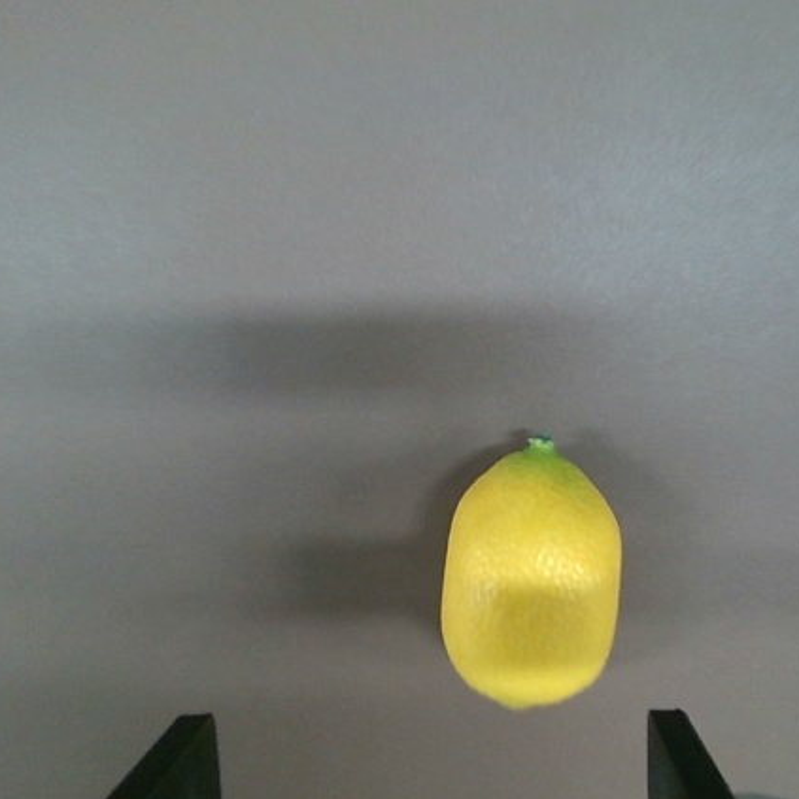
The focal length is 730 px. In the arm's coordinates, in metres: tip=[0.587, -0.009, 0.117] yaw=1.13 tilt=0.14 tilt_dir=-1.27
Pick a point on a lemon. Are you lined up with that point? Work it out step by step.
Lemon: at (533, 575)
Going straight down, the gripper lands at: (471, 591)
Error right in the picture ≈ 0.020 m
Error up in the picture ≈ 0.007 m
Picture right, in the arm's axes = (cos(yaw), sin(yaw)) = (cos(1.13), sin(1.13)) = (0.427, 0.904)
Picture up, in the arm's axes = (-sin(yaw), cos(yaw)) = (-0.904, 0.427)
Move = error right × picture right + error up × picture up = 0.020 × (0.427, 0.904) + 0.007 × (-0.904, 0.427) = (0.002, 0.021) m
New position = tip + move = (0.587, -0.009) + (0.002, 0.021) = (0.589, 0.012) m
Distance to move = √(0.002² + 0.021²) = 0.021 m
Lined up (within 0.02 m)? 0.021 ≥ 0.02, so no
